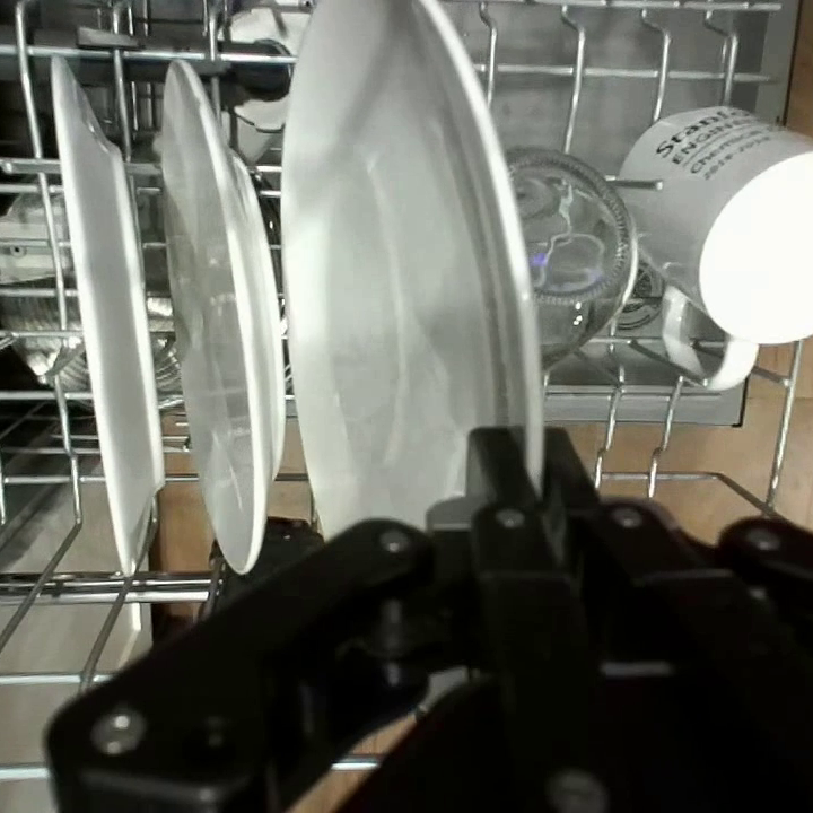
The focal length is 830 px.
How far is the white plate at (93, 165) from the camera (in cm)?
28.1
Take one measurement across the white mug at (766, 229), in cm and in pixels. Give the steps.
Actual span ≈ 10.8 cm
Opposite edges: (730, 107), (799, 339)
Apparent span = √((799 − 730)² + (339 − 107)²) = 242 px
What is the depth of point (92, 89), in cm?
38.0
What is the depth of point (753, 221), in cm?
32.3
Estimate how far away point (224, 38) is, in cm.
40.6
